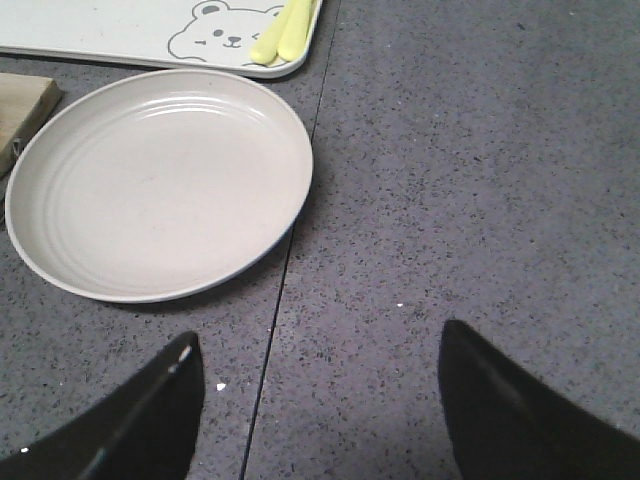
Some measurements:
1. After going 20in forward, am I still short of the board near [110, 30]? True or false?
False.
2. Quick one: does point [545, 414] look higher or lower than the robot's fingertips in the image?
Lower.
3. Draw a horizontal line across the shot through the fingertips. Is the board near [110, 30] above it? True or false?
True.
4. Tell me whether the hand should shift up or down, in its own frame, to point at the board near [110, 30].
Up.
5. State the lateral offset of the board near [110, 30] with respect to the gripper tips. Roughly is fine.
Left by 8in.
